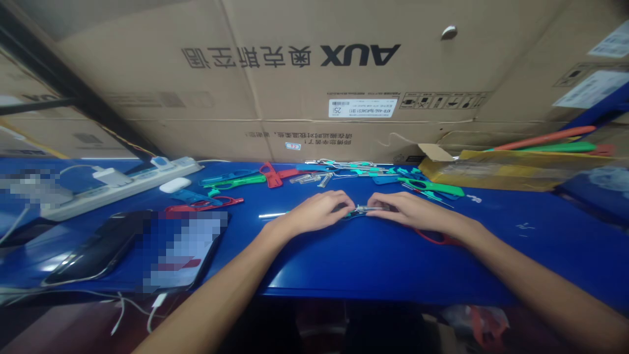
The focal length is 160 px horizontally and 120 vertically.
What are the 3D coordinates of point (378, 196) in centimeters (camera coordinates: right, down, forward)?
(10.6, 4.5, 28.2)

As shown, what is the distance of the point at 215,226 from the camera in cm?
30.8

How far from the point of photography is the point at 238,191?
392 mm

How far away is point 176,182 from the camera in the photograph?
0.41 metres

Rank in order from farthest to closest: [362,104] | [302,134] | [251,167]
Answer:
[251,167], [302,134], [362,104]

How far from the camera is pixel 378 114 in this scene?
14.11 inches

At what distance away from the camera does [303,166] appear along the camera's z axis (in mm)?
473

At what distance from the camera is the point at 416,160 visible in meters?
0.48

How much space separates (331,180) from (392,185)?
0.524 feet

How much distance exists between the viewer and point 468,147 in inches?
17.02

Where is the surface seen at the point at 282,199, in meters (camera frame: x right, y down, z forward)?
(-0.087, 0.071, 0.369)

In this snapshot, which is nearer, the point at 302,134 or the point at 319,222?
the point at 319,222

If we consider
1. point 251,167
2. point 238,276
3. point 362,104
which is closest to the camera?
point 238,276

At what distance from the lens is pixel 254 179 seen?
16.69 inches

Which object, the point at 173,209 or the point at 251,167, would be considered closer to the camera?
the point at 173,209

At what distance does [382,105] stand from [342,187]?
0.851 ft

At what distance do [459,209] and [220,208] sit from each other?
1.738 ft

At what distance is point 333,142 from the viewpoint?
17.02 inches

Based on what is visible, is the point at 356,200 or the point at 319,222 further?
the point at 356,200

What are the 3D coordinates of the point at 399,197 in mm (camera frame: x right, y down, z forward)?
(135, 46, 268)

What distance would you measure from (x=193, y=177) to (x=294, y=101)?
66.99 inches

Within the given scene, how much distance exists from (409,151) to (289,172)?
353mm

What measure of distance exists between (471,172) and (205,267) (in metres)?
0.58
